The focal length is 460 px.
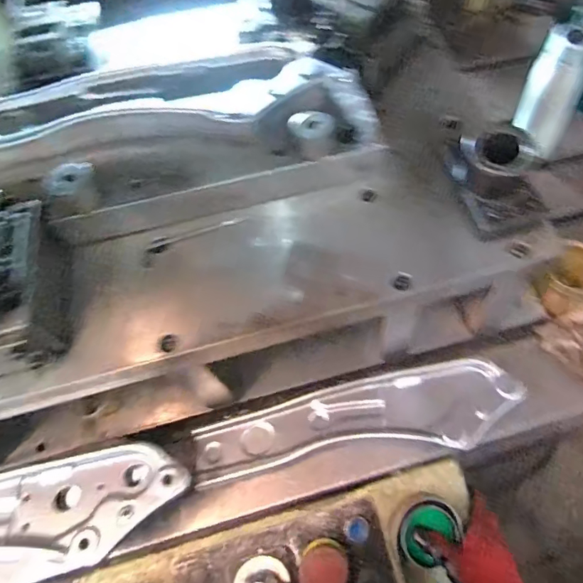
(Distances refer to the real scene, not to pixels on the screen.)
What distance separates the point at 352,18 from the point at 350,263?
309mm

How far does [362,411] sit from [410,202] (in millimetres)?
285

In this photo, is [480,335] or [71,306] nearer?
[71,306]

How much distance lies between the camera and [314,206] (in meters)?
0.540

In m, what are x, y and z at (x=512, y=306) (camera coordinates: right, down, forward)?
(0.315, 0.022, 0.617)

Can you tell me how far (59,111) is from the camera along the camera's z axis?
0.567 meters

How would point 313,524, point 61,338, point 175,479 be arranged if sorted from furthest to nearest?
point 313,524 > point 175,479 > point 61,338

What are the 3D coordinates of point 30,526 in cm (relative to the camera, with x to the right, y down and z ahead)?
(-28.0, 25.7, 56.3)

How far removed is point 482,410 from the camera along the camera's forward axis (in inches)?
23.07

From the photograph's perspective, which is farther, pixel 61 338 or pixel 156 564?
pixel 156 564

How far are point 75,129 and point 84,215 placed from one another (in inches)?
3.85

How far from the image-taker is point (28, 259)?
1.551 ft

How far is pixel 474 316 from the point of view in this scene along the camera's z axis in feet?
2.000

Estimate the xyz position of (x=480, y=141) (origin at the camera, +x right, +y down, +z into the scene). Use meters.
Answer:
(0.197, -0.156, 0.452)

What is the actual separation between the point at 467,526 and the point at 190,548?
349mm

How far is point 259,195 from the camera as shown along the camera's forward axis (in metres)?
0.545

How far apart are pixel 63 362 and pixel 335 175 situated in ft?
1.130

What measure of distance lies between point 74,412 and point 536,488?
167.2 cm

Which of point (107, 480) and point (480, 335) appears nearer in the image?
point (107, 480)

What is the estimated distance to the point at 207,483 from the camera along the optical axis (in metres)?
0.612

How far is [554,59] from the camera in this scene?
63.9cm

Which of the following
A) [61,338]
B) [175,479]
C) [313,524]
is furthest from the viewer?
[313,524]

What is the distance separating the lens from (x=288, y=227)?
0.543 m
